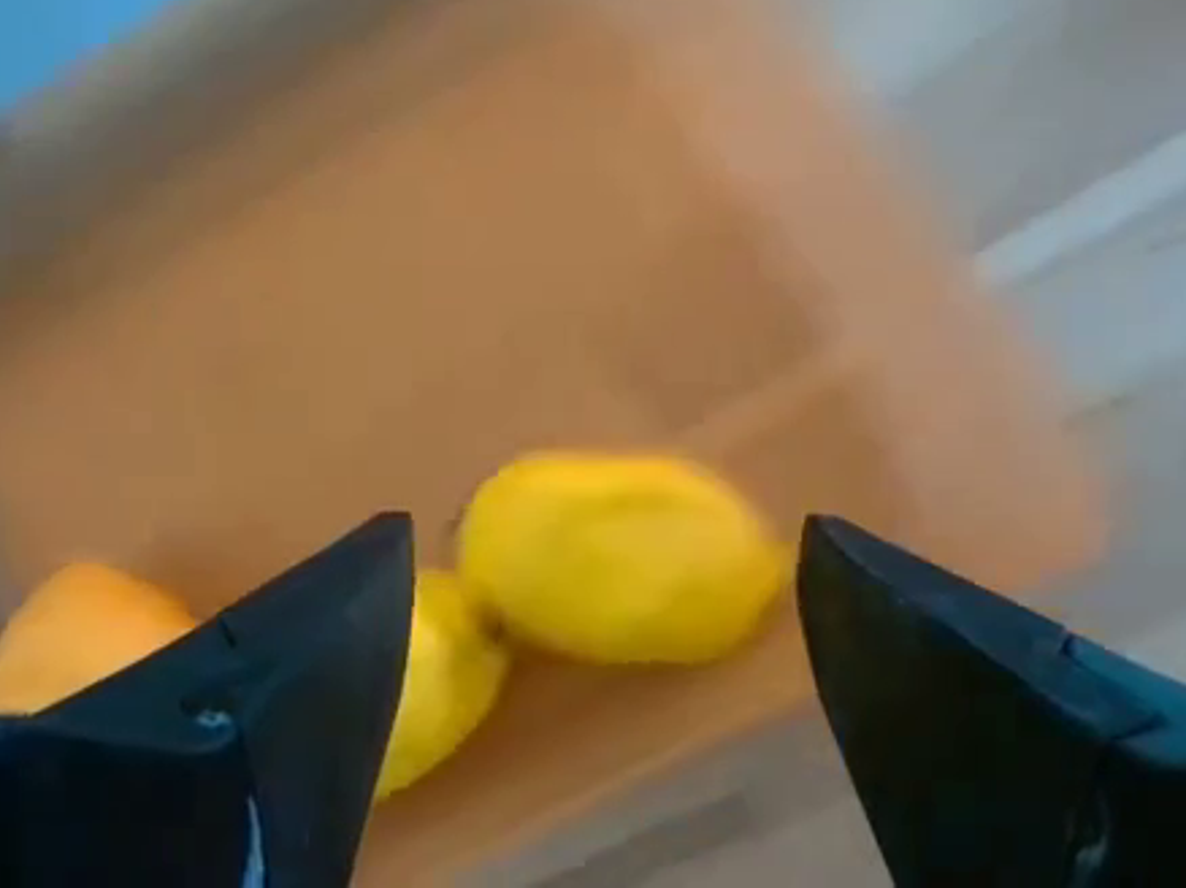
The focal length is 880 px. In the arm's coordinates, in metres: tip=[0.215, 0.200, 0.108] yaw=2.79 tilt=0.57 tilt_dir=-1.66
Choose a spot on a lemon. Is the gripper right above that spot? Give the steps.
Lemon: pixel (621, 559)
Where the gripper would land: (616, 572)
Gap right in the picture ≈ 0.001 m
Gap up in the picture ≈ 0.003 m
Picture right, in the arm's axes = (cos(yaw), sin(yaw)) = (cos(2.79), sin(2.79)) = (-0.939, 0.344)
Picture up, in the arm's axes = (-sin(yaw), cos(yaw)) = (-0.344, -0.939)
Move = gap right × picture right + gap up × picture up = 0.001 × (-0.939, 0.344) + 0.003 × (-0.344, -0.939) = (-0.002, -0.002) m
New position = tip + move = (0.215, 0.200) + (-0.002, -0.002) = (0.213, 0.198) m
Length of the move = √((-0.002)² + (-0.002)²) = 0.003 m
Lined up (within 0.02 m)? 0.003 < 0.02, so yes
